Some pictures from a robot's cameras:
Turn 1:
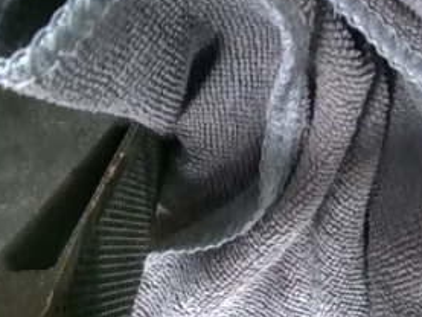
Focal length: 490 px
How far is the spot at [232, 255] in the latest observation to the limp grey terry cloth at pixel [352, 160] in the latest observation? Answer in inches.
roughly 1.3 in
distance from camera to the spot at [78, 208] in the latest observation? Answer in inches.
3.5 in.
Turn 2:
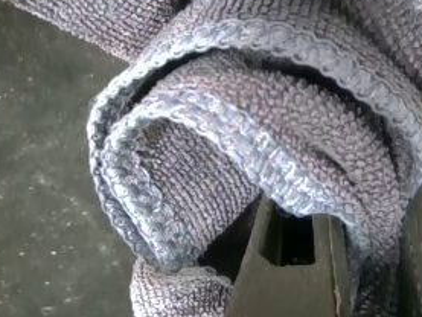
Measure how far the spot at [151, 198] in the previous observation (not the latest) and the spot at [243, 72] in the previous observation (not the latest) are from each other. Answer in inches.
roughly 1.3 in
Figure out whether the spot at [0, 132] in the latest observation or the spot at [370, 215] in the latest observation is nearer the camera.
The spot at [370, 215] in the latest observation.
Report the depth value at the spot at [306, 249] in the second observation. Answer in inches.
I'd say 3.6 in.
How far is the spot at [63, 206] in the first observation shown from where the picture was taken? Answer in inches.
3.5 in from the camera.
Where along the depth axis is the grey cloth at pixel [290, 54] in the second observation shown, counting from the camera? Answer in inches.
The camera is 3.0 in from the grey cloth at pixel [290, 54] in the second observation shown.
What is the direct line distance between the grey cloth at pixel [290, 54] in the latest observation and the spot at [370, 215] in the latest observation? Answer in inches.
Around 1.2 in.
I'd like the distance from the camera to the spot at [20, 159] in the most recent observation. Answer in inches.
The spot at [20, 159] in the most recent observation sits about 8.4 in away.
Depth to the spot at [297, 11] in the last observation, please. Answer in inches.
3.0 in from the camera.
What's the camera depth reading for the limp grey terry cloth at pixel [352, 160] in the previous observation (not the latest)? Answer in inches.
Its depth is about 4.1 in.
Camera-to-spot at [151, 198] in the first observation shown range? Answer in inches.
Around 4.3 in.
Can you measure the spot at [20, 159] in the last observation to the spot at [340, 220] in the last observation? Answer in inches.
Roughly 6.4 in.
